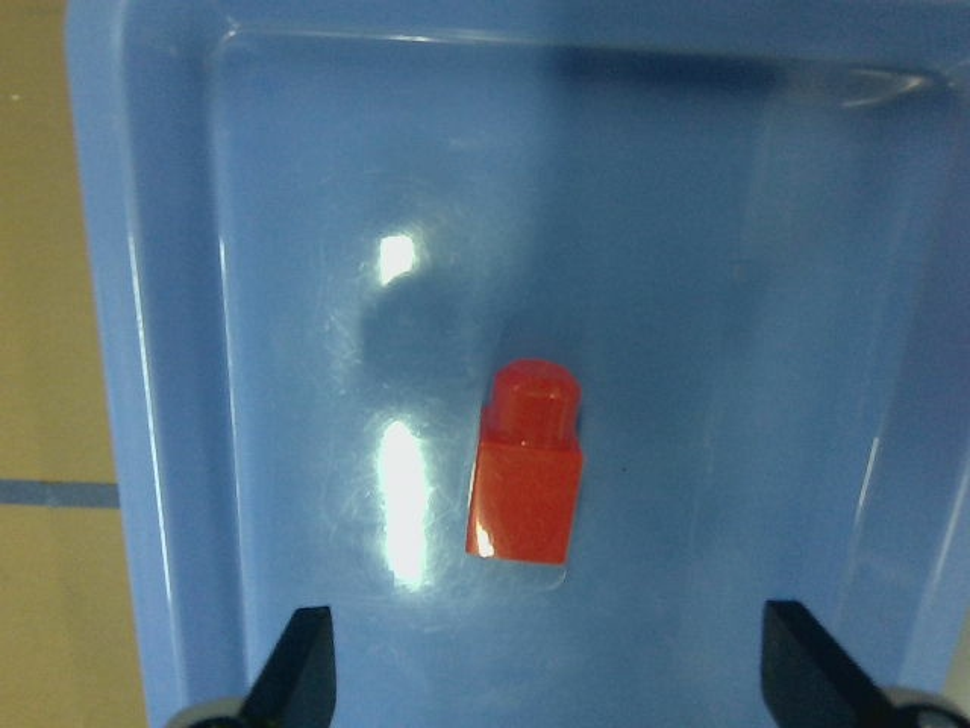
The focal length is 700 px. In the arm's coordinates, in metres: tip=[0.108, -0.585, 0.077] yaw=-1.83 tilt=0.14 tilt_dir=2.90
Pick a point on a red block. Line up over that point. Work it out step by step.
Red block: at (525, 478)
Going straight down, the gripper lands at: (531, 518)
Gap right in the image ≈ -0.001 m
Gap up in the image ≈ 0.013 m
Image right, in the arm's axes = (cos(yaw), sin(yaw)) = (cos(-1.83), sin(-1.83)) = (-0.256, -0.967)
Image up, in the arm's axes = (-sin(yaw), cos(yaw)) = (0.967, -0.256)
Move = gap right × image right + gap up × image up = -0.001 × (-0.256, -0.967) + 0.013 × (0.967, -0.256) = (0.013, -0.002) m
Target = tip + move = (0.108, -0.585) + (0.013, -0.002) = (0.121, -0.587) m
Length of the move = √(0.013² + (-0.002)²) = 0.013 m
Lined up before the move (within 0.02 m)? 0.013 < 0.02, so yes
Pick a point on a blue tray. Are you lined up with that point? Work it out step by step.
Blue tray: at (138, 378)
Going straight down, the gripper lands at: (531, 518)
Gap right in the image ≈ -0.111 m
Gap up in the image ≈ 0.044 m
Image right, in the arm's axes = (cos(yaw), sin(yaw)) = (cos(-1.83), sin(-1.83)) = (-0.256, -0.967)
Image up, in the arm's axes = (-sin(yaw), cos(yaw)) = (0.967, -0.256)
Move = gap right × image right + gap up × image up = -0.111 × (-0.256, -0.967) + 0.044 × (0.967, -0.256) = (0.071, 0.096) m
Target = tip + move = (0.108, -0.585) + (0.071, 0.096) = (0.179, -0.489) m
Length of the move = √(0.071² + 0.096²) = 0.119 m
Lined up (within 0.02 m)? 0.119 ≥ 0.02, so no
